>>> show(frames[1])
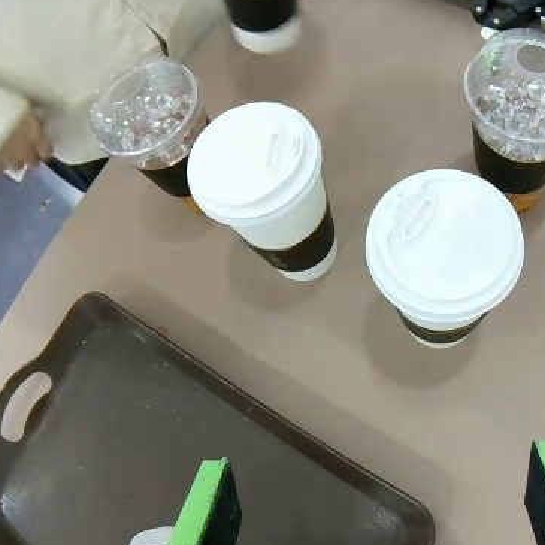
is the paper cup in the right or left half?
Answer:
Right.
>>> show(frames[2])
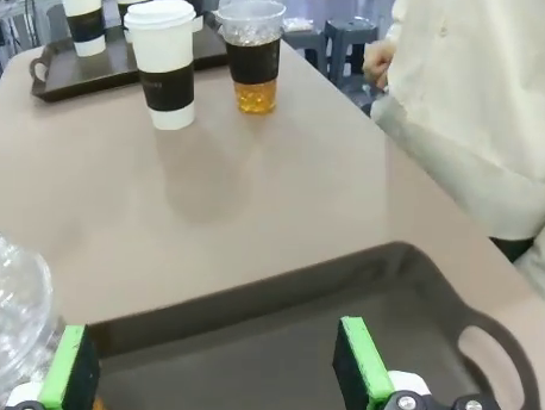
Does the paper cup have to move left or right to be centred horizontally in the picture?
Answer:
Right.
